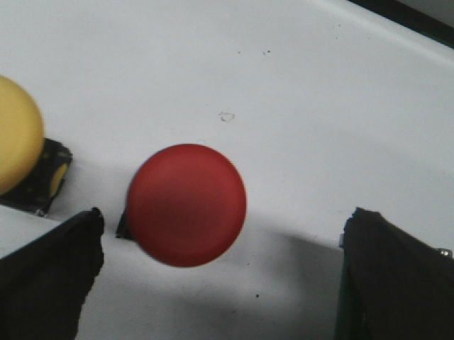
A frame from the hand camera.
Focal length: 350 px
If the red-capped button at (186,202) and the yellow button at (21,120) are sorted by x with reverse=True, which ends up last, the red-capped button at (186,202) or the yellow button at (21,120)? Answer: the yellow button
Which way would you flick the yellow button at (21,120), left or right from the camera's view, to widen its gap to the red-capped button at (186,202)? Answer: left
